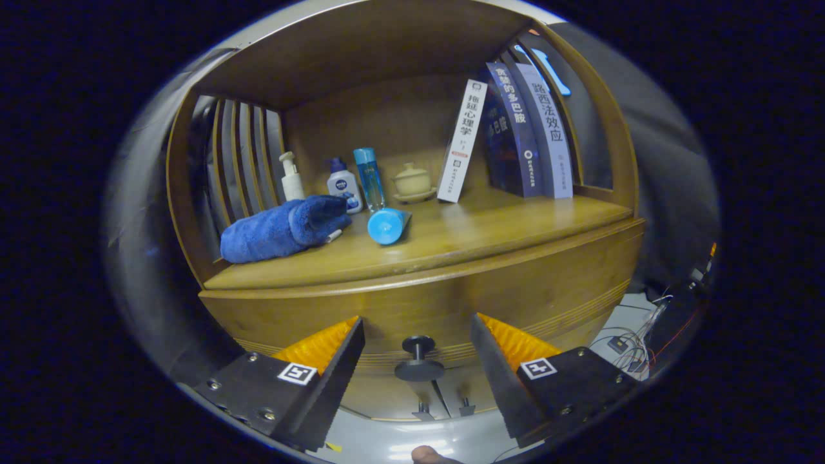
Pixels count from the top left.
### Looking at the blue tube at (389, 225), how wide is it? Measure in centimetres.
3.3

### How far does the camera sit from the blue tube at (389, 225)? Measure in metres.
0.179

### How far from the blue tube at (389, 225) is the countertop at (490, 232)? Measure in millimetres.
88

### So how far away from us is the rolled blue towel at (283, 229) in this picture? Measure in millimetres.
195

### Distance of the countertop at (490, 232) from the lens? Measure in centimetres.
17.6

